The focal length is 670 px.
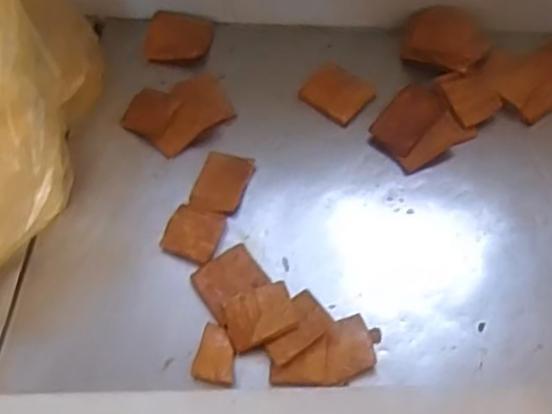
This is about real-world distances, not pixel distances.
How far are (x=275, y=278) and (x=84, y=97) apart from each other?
0.273 meters

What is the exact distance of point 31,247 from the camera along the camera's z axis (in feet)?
2.224

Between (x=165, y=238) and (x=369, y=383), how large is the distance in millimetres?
241

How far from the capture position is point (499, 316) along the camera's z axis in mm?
585

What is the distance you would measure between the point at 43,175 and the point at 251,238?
0.653ft

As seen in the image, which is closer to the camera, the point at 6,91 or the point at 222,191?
the point at 6,91

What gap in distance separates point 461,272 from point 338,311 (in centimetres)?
12.2

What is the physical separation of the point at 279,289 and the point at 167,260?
4.55 inches

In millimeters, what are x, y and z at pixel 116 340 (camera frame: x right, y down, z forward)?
(-147, 126, 632)

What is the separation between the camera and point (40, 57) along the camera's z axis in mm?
643

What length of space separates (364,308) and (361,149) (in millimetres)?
168

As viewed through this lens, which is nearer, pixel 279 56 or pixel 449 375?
pixel 449 375

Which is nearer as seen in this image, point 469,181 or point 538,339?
point 538,339

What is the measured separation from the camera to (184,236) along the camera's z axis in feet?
2.154

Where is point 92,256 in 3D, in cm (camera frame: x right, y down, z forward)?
(-17.6, 5.1, 66.8)

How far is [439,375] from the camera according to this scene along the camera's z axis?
1.861 ft

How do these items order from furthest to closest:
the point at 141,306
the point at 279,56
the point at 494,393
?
the point at 279,56 > the point at 141,306 > the point at 494,393

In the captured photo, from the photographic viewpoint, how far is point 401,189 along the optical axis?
0.666 m

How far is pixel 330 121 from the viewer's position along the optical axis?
70.0cm

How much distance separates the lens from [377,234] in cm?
64.7

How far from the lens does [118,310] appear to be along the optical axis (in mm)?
645

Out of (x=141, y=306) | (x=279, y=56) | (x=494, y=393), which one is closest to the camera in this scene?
(x=494, y=393)

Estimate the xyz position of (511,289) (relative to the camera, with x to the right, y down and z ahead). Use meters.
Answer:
(0.216, 0.076, 0.595)
